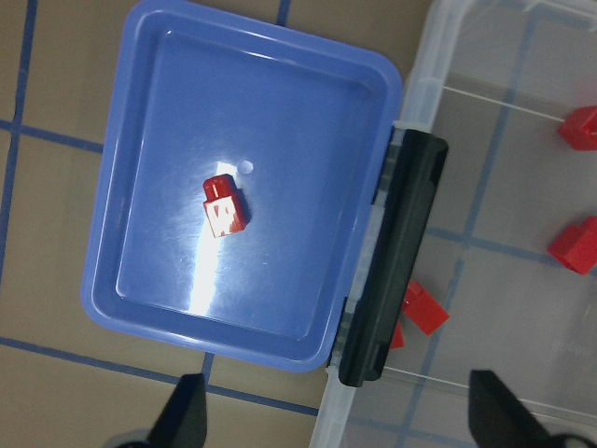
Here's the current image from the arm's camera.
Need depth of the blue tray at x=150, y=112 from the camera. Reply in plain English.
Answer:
Somewhere near 0.431m.
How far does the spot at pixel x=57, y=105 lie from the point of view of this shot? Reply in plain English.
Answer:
That's 0.430m.
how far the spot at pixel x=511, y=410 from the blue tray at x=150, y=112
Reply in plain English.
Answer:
I'd say 0.409m.
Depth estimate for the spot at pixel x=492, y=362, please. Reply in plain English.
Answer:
Close to 0.485m.
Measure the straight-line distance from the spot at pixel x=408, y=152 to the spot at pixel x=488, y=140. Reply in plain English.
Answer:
It comes to 0.213m.
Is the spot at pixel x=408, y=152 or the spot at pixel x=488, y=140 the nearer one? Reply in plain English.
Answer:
The spot at pixel x=408, y=152 is nearer the lens.
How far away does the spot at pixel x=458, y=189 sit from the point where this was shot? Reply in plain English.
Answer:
It's 0.449m away.
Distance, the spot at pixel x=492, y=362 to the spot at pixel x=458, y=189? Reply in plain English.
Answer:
The distance is about 0.202m.
